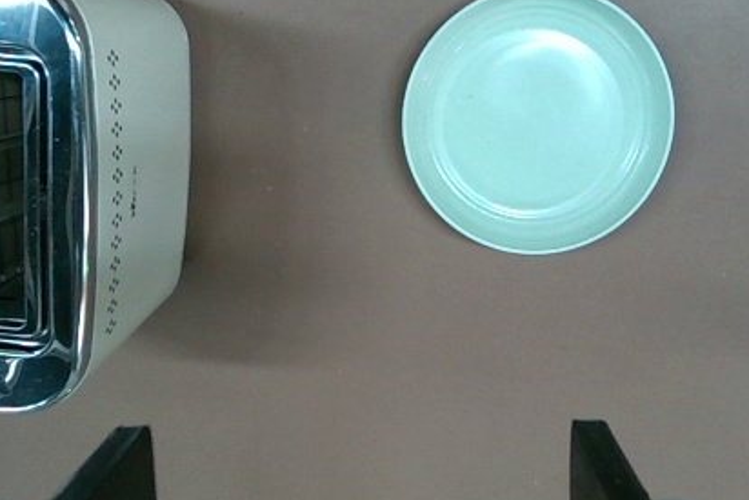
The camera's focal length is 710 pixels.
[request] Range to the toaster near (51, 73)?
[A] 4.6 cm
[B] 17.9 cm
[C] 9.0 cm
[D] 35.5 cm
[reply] [D]
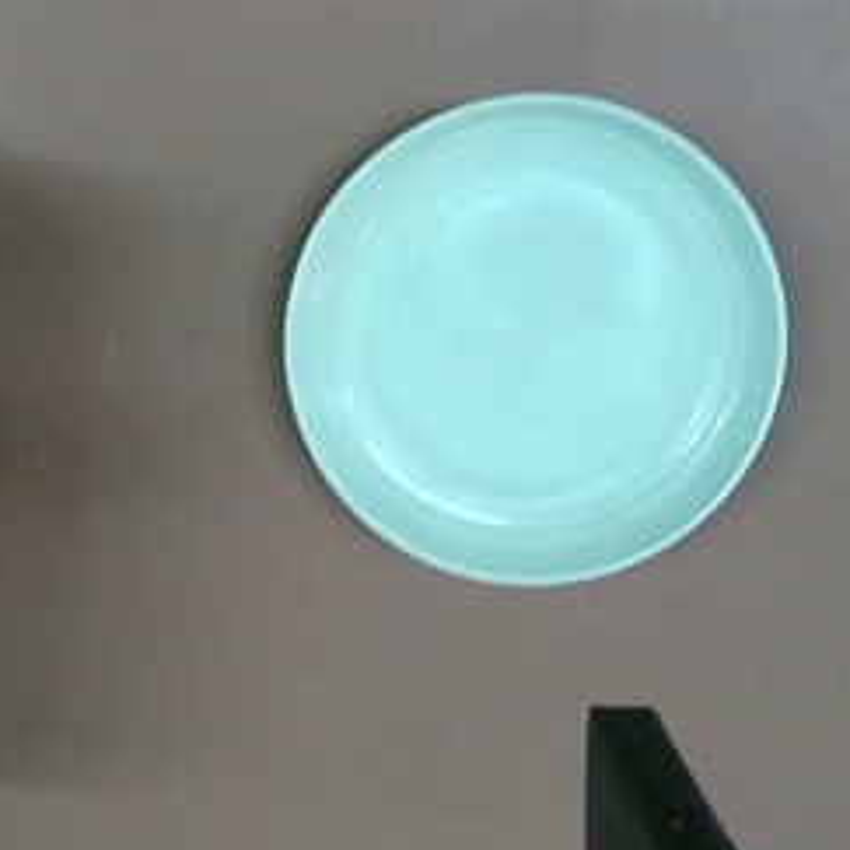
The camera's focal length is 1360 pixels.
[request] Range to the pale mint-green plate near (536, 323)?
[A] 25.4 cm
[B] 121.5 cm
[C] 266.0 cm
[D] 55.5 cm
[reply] [D]
